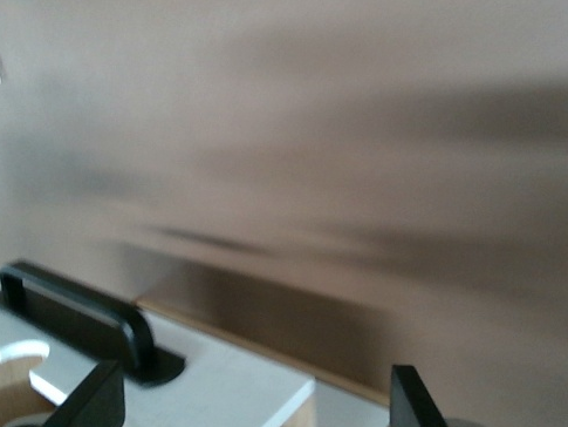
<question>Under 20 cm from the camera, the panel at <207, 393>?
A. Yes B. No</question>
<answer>B</answer>
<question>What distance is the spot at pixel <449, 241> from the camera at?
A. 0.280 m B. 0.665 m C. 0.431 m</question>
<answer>A</answer>
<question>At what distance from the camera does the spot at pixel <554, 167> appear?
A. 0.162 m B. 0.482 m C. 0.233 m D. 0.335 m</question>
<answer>C</answer>
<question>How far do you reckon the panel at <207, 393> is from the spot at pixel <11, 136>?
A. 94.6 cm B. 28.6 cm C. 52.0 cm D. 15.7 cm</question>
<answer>C</answer>
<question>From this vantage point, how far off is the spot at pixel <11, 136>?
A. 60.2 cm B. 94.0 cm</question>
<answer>A</answer>
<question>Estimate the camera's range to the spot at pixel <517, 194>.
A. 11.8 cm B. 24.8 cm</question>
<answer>B</answer>
